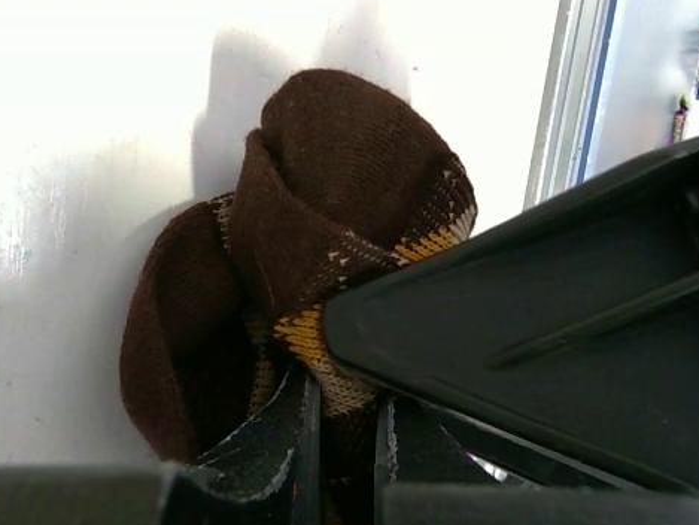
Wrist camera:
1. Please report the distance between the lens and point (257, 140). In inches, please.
5.0in
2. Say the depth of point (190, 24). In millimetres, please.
122mm
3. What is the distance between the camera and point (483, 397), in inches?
4.1in
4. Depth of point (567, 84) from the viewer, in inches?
12.4in
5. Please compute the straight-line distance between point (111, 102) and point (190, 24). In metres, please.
0.024m
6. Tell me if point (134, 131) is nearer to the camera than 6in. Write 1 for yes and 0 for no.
1
